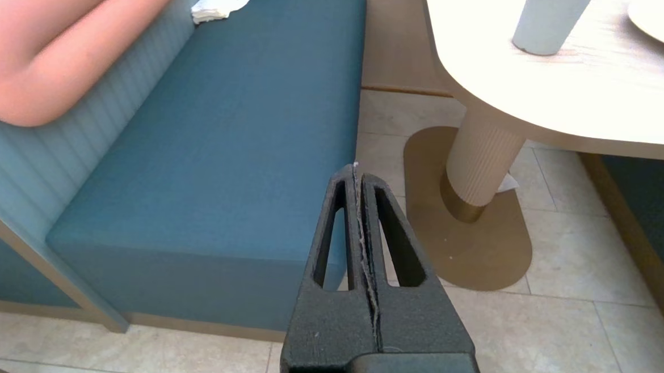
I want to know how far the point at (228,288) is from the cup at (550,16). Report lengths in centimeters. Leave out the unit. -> 62.3
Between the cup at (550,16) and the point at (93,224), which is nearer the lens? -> cup at (550,16)
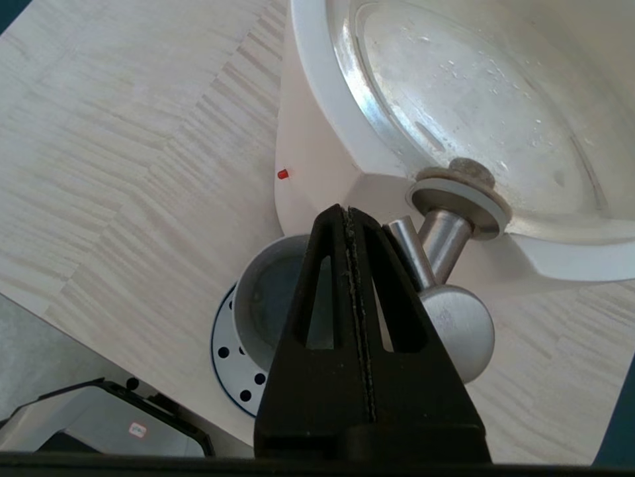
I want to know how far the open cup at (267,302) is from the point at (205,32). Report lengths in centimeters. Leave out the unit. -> 30.8
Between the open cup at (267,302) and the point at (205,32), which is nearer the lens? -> open cup at (267,302)
